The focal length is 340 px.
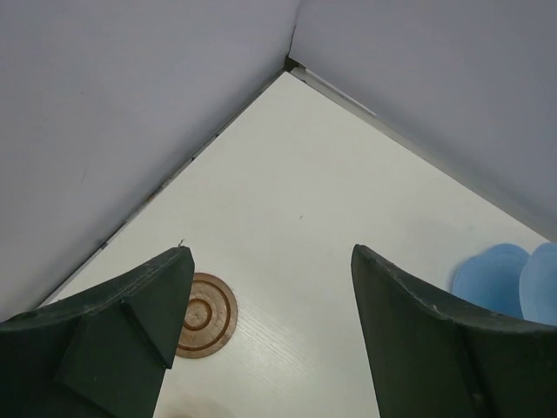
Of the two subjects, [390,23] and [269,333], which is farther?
[390,23]

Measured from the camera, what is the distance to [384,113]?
652mm

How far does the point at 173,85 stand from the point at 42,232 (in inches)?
9.33

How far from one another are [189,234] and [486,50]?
49.9cm

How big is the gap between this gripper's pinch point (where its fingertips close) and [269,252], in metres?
0.362

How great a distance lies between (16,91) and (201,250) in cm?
28.7

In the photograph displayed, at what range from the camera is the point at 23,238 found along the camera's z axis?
14.79 inches

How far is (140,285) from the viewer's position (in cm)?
9.4

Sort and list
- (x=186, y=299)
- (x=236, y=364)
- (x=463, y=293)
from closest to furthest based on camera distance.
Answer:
(x=186, y=299) < (x=236, y=364) < (x=463, y=293)

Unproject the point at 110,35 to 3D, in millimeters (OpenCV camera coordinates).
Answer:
(-159, -164, 311)

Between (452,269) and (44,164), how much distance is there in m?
0.571

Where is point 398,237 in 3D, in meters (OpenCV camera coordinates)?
(0.189, 0.041, 0.554)

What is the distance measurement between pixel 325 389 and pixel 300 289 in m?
0.134

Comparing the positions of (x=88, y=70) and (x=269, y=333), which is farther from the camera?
(x=269, y=333)

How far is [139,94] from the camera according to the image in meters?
0.393

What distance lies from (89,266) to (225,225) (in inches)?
7.60

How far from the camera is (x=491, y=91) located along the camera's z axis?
512 millimetres

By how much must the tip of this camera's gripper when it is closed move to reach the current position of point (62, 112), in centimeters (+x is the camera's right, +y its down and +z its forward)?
(-20.3, -11.0, 16.9)

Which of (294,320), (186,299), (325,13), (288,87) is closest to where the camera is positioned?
(186,299)

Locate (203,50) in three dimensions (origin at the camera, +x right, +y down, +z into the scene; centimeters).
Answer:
(-10.3, -21.1, 44.2)

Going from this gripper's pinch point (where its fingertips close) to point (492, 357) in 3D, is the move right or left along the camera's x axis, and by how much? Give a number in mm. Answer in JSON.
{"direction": "right", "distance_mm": 35}

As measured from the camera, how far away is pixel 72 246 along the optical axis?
18.06 inches

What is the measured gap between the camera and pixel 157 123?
0.458m

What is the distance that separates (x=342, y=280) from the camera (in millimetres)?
508

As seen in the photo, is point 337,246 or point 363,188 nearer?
point 337,246

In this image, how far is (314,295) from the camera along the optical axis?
1.614 ft

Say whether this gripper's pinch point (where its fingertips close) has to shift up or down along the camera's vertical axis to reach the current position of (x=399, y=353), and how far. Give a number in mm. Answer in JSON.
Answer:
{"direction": "down", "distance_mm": 20}
